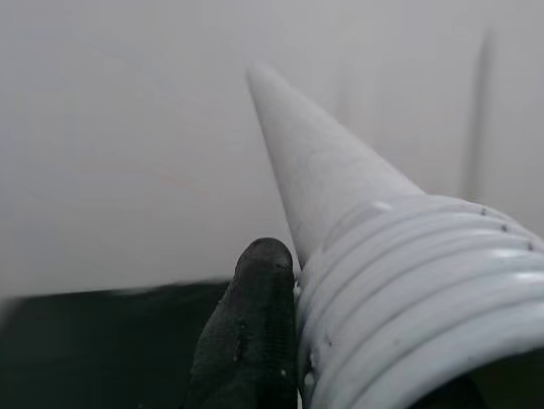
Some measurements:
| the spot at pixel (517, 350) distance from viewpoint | 60 mm |
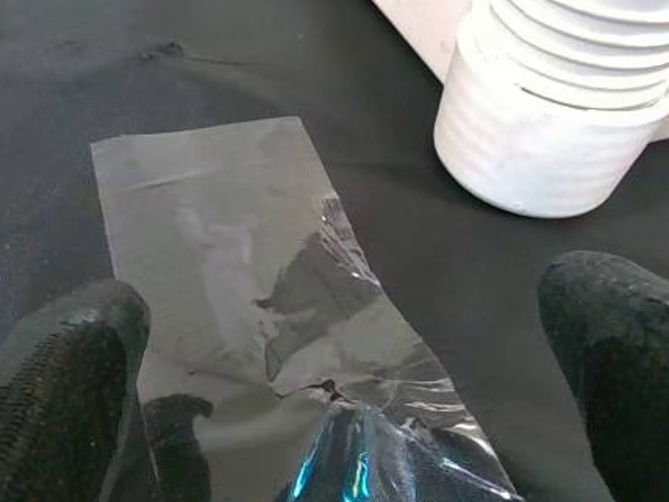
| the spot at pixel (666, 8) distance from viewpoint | 128 mm |
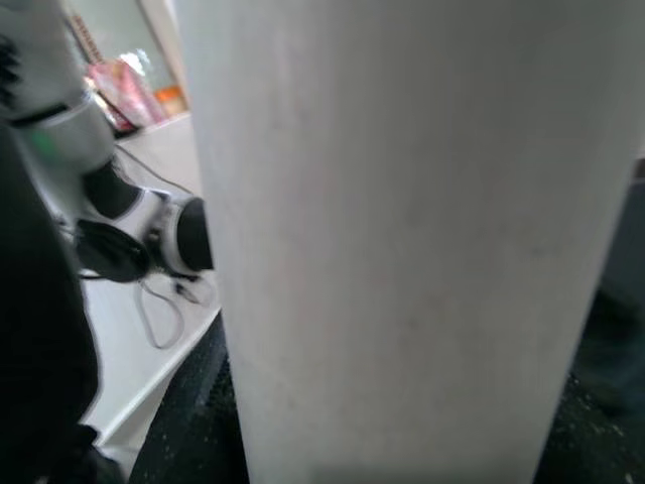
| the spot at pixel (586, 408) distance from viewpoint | 66 mm |
